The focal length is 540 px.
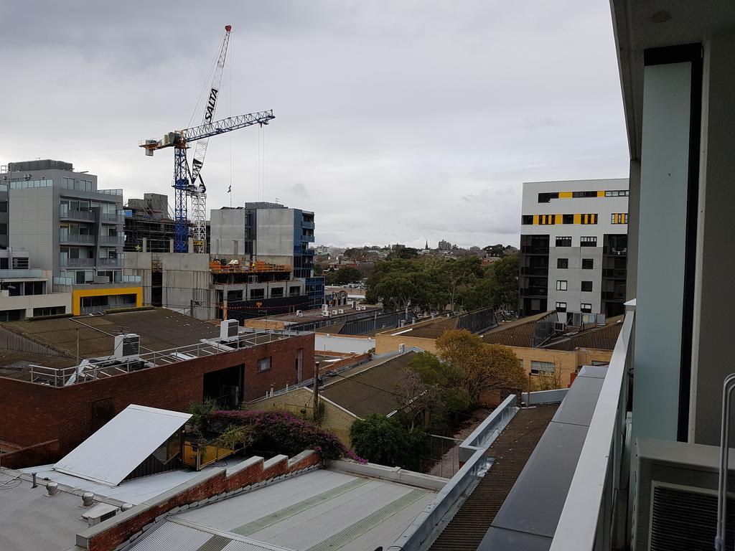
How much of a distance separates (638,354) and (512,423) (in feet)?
26.9

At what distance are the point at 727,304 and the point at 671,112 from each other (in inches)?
54.4

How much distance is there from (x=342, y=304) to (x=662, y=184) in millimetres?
65976

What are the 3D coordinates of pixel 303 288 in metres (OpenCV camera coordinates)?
(-7.49, 1.55, 63.53)

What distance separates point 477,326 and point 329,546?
27.8 m

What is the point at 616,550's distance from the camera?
3719mm

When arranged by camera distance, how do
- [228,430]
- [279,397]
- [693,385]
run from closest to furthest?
1. [693,385]
2. [228,430]
3. [279,397]

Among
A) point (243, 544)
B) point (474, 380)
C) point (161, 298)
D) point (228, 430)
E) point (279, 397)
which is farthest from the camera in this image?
point (161, 298)

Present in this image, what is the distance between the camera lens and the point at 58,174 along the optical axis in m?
45.0

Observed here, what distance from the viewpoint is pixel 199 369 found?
17312 millimetres

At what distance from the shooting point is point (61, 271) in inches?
1502

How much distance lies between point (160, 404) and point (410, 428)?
7.62m

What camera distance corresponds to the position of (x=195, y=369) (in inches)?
675

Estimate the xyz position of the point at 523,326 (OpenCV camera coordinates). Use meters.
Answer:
(8.37, 2.75, 29.19)

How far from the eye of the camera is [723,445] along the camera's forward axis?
1.81 m

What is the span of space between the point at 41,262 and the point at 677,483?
43007mm

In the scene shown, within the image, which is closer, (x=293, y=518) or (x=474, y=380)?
(x=293, y=518)

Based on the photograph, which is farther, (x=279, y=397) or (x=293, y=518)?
(x=279, y=397)

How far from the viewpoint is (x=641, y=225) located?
12.6 ft

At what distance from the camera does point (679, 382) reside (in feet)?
12.4

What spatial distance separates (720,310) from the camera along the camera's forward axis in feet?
10.7

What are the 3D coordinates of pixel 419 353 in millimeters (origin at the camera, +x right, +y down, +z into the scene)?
(2139, 3201, 22391)
